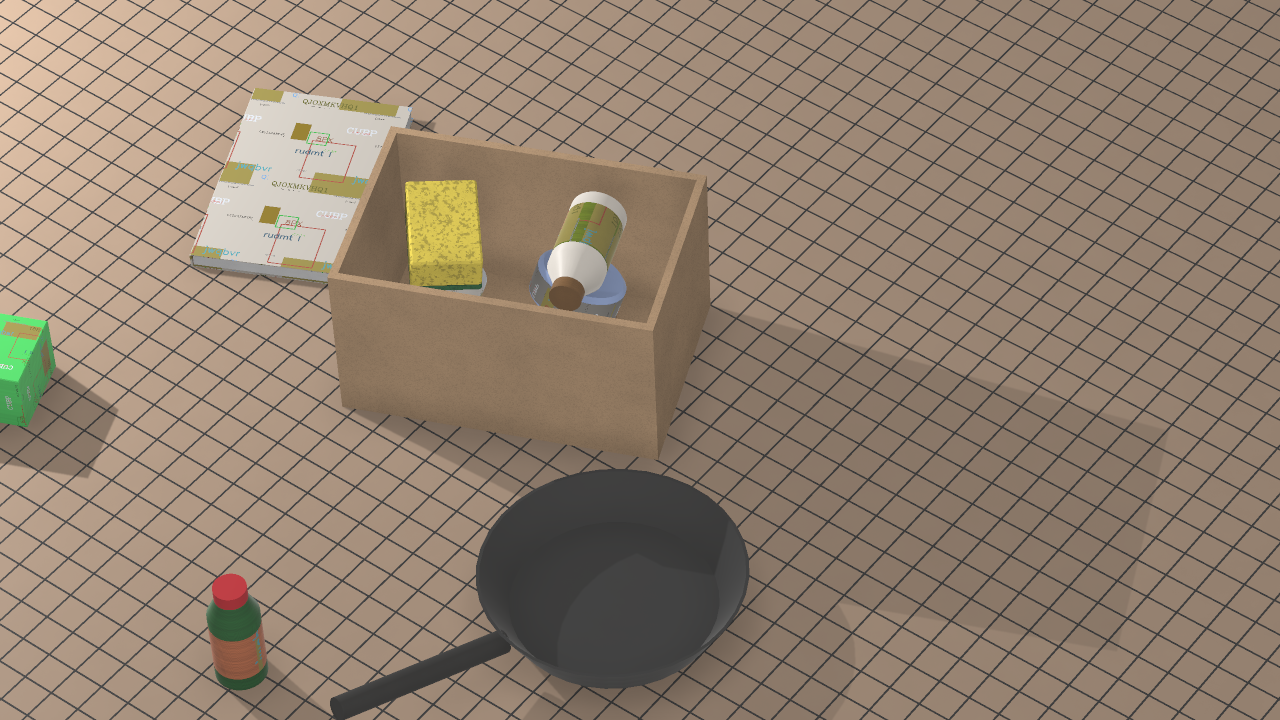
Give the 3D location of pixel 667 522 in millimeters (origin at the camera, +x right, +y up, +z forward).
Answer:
(25, -145, 3998)

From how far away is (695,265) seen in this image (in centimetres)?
409.0

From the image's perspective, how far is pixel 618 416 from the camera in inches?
158.87

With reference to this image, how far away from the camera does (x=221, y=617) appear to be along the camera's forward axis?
383.6 cm

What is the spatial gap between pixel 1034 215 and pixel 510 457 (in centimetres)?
57.6

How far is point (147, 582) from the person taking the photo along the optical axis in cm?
398.3

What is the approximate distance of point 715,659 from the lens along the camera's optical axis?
3.903 m

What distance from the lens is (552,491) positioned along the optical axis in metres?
3.990

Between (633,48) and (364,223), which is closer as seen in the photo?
(364,223)

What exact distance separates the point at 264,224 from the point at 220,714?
58.4cm

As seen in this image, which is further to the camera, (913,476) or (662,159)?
(662,159)

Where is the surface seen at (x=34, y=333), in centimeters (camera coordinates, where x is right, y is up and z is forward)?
(-55.6, 2.4, 411.3)

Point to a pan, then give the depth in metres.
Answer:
(594, 585), 3.960 metres

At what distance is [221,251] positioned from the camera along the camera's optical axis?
424.3 cm

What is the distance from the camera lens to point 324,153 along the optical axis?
170.50 inches

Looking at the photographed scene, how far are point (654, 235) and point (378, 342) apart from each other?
11.16 inches

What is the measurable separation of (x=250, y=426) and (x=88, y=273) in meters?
0.261

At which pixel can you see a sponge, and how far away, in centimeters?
(443, 234), 405.4 centimeters
